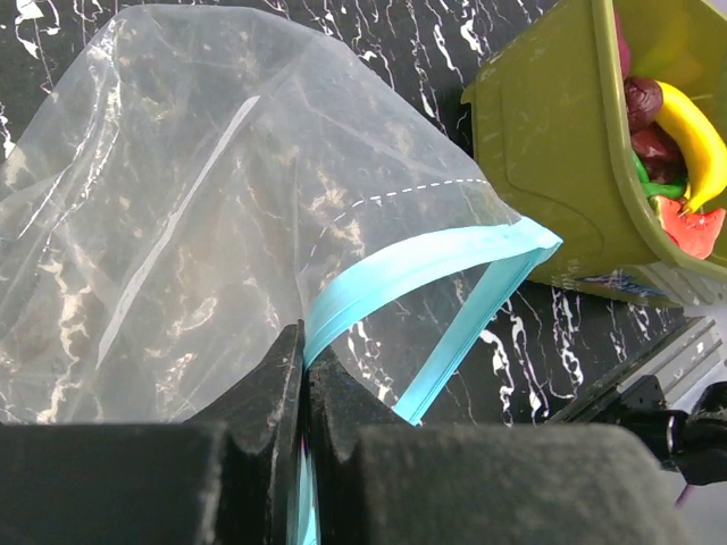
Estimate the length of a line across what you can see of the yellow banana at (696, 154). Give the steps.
Actual size ≈ 12.6 cm
Edge pixels: (677, 89), (710, 198)
Size in the image = √((710 - 677)² + (198 - 89)²) = 114 px
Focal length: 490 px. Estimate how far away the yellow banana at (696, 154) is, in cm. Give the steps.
Distance from the camera = focal length × actual size / size in the image = 490 × 12.6 / 114 = 54.2 cm
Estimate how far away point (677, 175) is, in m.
0.566
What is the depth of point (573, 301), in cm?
54.8
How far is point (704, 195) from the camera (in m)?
0.526
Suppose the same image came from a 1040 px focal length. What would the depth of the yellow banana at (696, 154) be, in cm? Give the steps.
Distance from the camera = focal length × actual size / size in the image = 1040 × 12.6 / 114 = 114.9 cm
